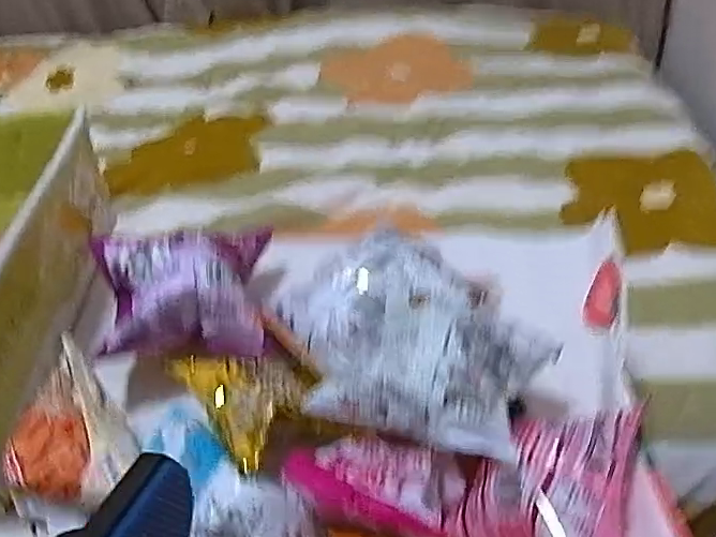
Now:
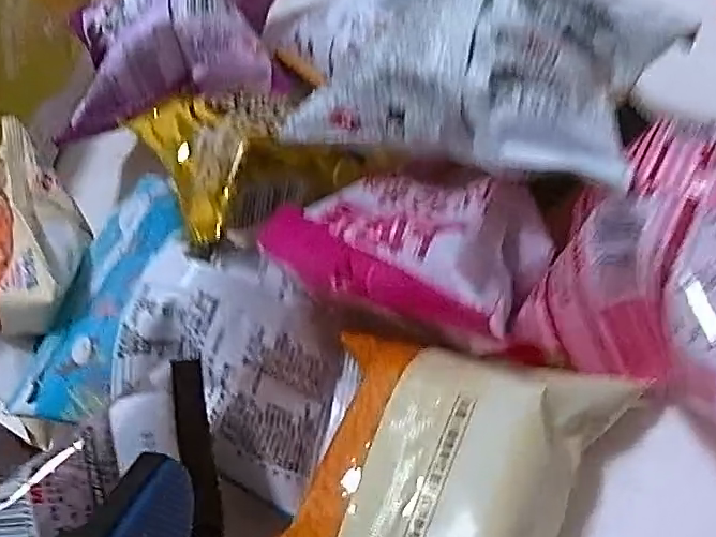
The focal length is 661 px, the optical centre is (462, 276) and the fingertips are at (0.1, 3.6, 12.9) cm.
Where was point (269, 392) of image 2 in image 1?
out of view
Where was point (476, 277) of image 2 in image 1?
[429, 506]
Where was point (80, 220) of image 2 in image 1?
[130, 429]
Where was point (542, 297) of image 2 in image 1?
[460, 515]
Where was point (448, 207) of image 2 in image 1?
[408, 461]
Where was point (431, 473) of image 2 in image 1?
out of view
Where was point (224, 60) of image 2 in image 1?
[231, 325]
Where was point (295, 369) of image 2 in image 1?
out of view
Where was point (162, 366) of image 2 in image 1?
out of view
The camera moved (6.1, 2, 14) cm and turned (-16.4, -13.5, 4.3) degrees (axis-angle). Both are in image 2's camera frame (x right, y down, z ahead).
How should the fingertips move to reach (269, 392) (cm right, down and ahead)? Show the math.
In image 1: out of view, so can't triangulate
Estimated depth ≈ 20.7 cm
Right of the camera ≈ -6.3 cm
Down from the camera ≈ 3.8 cm
Offset = (right, down, depth) - fingertips = (-6.3, 3.8, 20.7) - (0.1, 3.6, 12.9) = (-6.4, 0.2, 7.8) cm
Between the fingers? no
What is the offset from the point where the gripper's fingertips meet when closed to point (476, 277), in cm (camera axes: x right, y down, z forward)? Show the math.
In image 1: (429, 506)
Lens distortion: small
With the camera's turn undone = (429, 506) rotated by (16.4, 13.5, -4.3) degrees = (594, 306)
Parallax in x = 594 - 476 = 118 px
Pixels from centre = 594 - 462 = 132 px
Depth = (focal length × move right - pixels from centre × move ahead) / parallax = (661 × 6.1 - 132 × 14) / 118 = (4032.1 - 1848) / 118 = 2184.1 / 118 = 18.5 cm
Right of the camera = (x - centre x) × depth / focal length = (476 - 462) × 18.5 / 661 = 0.4 cm
Down from the camera = (y - centre y) × depth / focal length = (277 - 276) × 18.5 / 661 = 0.0 cm
Offset = (right, down, depth) - fingertips = (0.4, 0.0, 18.5) - (0.1, 3.6, 12.9) = (0.3, -3.6, 5.6) cm
Between the fingers? no
